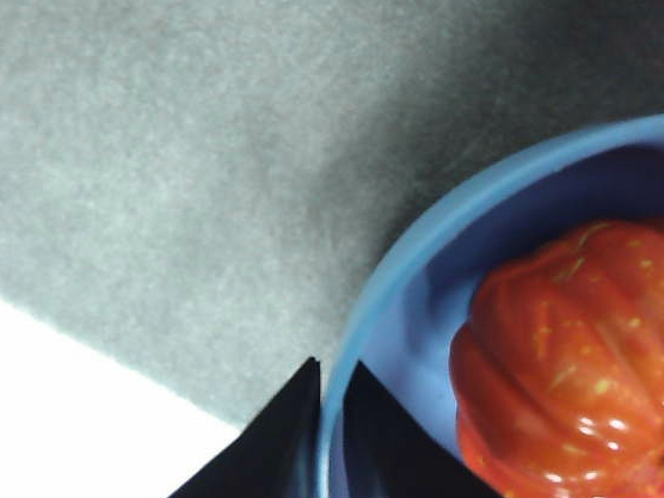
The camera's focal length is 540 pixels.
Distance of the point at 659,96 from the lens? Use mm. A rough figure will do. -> Around 136 millimeters.
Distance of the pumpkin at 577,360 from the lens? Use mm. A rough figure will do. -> Around 91 millimeters.
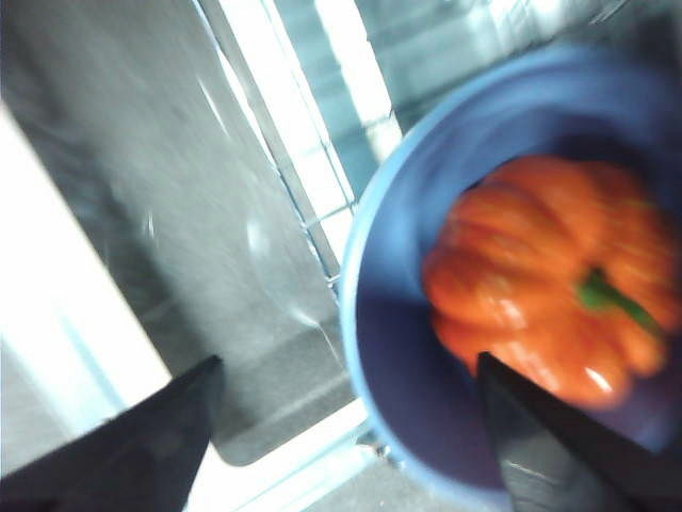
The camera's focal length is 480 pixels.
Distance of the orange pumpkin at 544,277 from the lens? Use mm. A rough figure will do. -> Around 171 millimeters.
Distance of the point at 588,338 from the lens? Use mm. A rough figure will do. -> Around 171 millimeters.
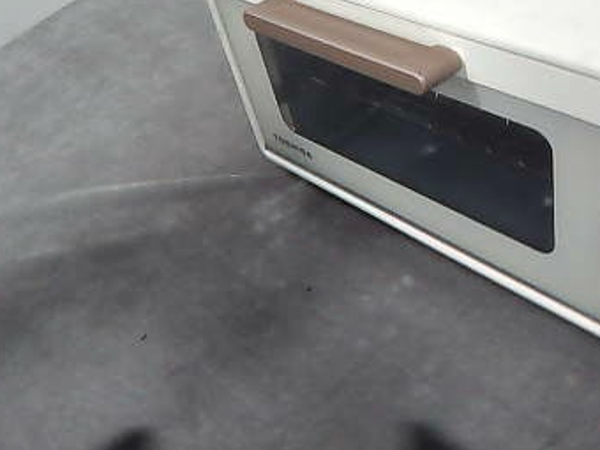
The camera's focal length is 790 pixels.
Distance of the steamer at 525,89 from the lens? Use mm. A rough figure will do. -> Around 363 millimeters.
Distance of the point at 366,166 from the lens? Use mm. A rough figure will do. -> Around 531 millimeters.
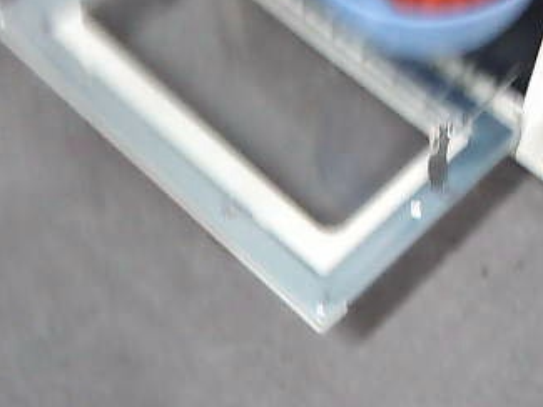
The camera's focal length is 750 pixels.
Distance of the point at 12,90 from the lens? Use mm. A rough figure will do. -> Around 520 millimeters.
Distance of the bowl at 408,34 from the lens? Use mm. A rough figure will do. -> Around 367 millimeters.
